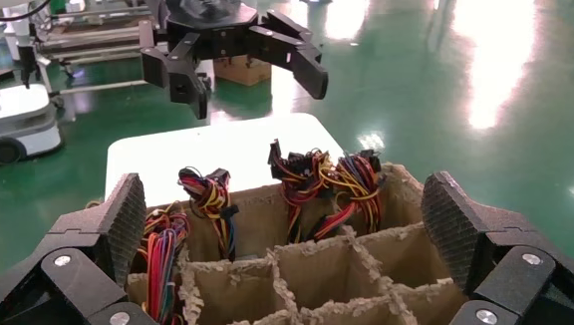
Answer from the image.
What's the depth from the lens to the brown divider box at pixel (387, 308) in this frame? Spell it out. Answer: forty-one centimetres
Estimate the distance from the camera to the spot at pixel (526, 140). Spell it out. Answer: two hundred eighty centimetres
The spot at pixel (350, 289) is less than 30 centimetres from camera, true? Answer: no
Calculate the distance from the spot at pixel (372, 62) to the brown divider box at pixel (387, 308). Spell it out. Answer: three hundred seventy-three centimetres
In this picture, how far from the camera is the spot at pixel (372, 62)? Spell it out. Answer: three hundred ninety-three centimetres
